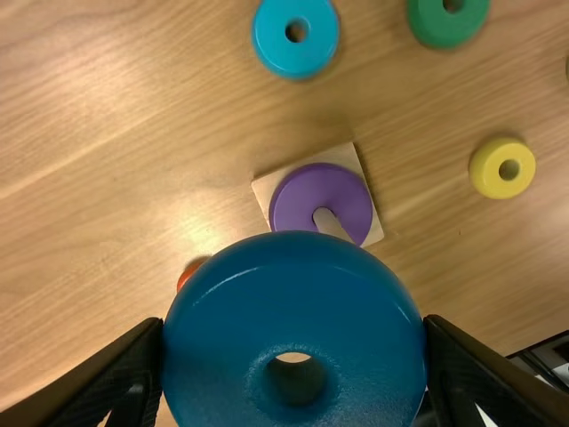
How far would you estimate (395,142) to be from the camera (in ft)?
0.93

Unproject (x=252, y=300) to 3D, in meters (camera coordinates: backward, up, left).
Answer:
(-0.077, -0.020, 0.008)

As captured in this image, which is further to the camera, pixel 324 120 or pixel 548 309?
pixel 548 309

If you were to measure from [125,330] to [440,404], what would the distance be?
12.09 inches

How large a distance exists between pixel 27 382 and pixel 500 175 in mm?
459

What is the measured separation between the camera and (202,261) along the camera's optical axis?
30.1 centimetres

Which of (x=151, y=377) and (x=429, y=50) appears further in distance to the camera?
(x=429, y=50)

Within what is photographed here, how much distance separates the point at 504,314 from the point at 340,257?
1.066 ft

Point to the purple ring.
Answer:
[306,192]

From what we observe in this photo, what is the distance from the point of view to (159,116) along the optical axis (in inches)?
10.66

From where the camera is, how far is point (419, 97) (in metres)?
0.28

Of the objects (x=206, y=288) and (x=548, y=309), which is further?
(x=548, y=309)

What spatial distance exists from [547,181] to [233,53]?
0.28 metres

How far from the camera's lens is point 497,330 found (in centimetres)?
33.0

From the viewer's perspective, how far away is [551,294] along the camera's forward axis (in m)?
0.32

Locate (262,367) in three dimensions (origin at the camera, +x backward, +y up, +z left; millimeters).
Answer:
(-82, -37, 6)

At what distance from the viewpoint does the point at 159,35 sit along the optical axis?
256mm

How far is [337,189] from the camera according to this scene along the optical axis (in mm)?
253

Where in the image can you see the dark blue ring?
(292, 302)
